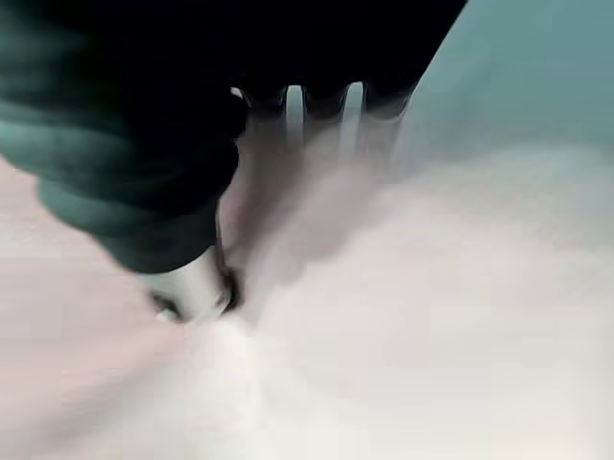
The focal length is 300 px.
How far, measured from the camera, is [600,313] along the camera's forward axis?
0.12 metres

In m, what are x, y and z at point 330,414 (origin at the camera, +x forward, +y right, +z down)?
(0.123, 0.015, 0.069)

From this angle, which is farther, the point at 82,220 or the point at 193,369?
the point at 193,369

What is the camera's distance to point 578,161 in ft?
0.45

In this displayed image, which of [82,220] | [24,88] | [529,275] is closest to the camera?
[24,88]

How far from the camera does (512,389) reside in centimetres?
11.6

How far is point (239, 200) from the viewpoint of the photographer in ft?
0.47

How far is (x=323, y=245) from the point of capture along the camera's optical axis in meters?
0.14

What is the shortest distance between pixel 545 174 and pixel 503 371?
0.09 metres

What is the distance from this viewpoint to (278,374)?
129 mm

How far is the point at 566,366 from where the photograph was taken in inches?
4.52

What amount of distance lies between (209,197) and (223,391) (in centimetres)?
9.8

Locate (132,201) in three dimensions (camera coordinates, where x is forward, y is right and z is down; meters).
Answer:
(0.064, -0.034, -0.009)

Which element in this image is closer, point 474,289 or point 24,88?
point 24,88

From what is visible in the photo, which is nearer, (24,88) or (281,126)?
(24,88)

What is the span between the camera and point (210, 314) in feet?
0.44

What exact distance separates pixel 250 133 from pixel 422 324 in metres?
0.11

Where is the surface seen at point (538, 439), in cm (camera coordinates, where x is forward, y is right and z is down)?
(11.6, 9.5, 7.6)

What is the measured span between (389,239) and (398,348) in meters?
0.05

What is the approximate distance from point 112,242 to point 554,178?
17.0 centimetres

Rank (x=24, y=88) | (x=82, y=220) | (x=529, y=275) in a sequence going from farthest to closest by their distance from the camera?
(x=529, y=275) > (x=82, y=220) > (x=24, y=88)

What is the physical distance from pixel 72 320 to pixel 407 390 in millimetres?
158

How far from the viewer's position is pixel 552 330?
120 millimetres
